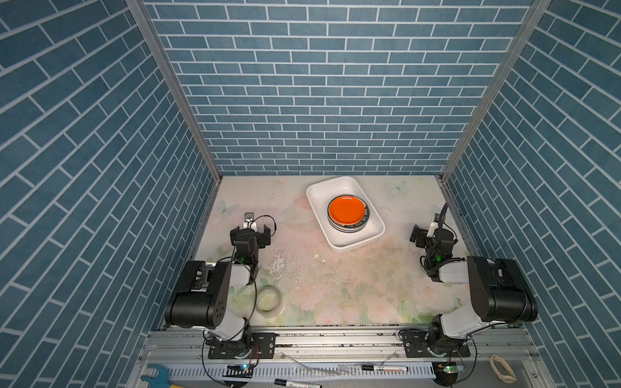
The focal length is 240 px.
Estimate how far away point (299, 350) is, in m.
0.746
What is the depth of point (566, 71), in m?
0.652
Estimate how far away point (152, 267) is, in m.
0.794
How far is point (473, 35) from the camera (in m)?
0.797
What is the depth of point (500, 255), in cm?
88.8
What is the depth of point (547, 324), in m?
0.709
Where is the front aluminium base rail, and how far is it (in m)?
(346, 357), 0.741 m
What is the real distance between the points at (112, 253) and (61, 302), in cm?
15.0
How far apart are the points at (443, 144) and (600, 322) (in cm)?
79.5
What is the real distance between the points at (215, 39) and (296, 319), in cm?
98.8
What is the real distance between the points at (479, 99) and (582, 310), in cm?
77.6
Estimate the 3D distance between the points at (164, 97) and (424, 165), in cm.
119.3
